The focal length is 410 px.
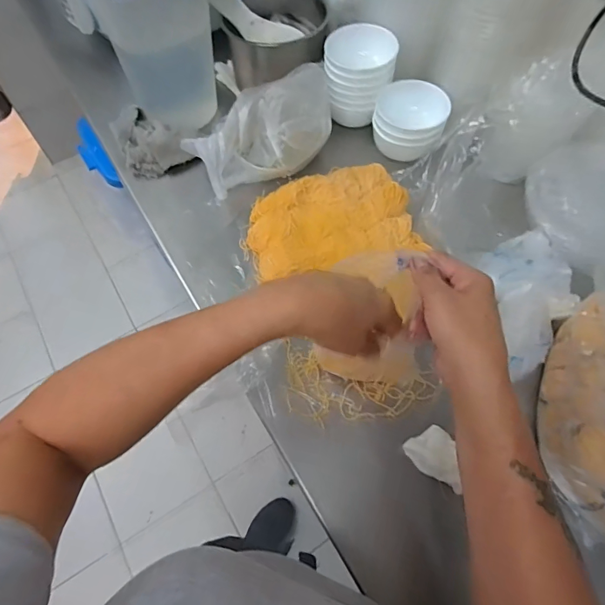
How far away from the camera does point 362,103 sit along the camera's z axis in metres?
0.653

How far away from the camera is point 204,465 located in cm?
129.8

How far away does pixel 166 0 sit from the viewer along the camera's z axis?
1.862 ft

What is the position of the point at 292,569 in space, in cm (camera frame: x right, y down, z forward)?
(-1.0, 22.8, 35.9)

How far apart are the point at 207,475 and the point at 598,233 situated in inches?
46.76

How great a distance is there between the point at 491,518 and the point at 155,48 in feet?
2.333

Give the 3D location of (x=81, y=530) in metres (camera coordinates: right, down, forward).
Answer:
(-0.633, 0.648, 1.148)

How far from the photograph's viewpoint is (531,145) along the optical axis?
58.4cm

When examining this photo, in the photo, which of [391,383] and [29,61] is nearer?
[391,383]

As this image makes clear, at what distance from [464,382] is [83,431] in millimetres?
269

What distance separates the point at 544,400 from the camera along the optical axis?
485mm

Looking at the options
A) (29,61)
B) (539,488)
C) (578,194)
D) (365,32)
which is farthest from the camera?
(29,61)

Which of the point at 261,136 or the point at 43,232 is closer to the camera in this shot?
the point at 261,136

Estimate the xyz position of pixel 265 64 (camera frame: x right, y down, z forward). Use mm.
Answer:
(-64, -401, 685)

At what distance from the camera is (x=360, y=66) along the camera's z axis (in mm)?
641

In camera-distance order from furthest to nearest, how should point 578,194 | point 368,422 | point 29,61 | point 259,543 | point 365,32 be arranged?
point 29,61 → point 259,543 → point 365,32 → point 578,194 → point 368,422

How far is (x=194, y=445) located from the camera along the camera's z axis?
1299 mm

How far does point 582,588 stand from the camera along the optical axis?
0.909 ft

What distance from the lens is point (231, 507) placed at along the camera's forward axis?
4.158 feet

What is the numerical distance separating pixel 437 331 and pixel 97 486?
1225 millimetres

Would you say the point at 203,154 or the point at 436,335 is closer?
the point at 436,335

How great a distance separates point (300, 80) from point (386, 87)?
133 mm

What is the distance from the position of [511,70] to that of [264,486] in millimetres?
1196
